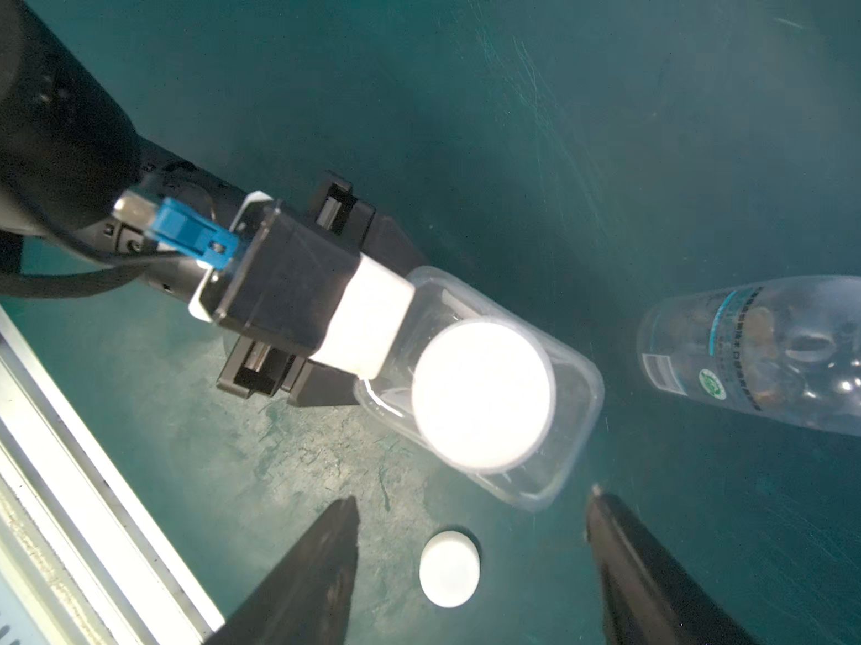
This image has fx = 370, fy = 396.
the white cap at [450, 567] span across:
1.6 in
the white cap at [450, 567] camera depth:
9.6 in
